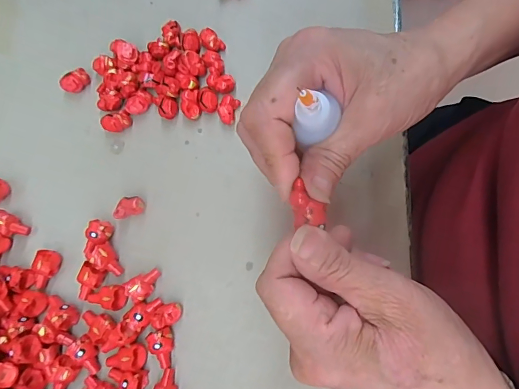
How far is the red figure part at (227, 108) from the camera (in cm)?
29.0
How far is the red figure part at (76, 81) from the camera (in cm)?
29.9
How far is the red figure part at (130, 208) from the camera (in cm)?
28.1
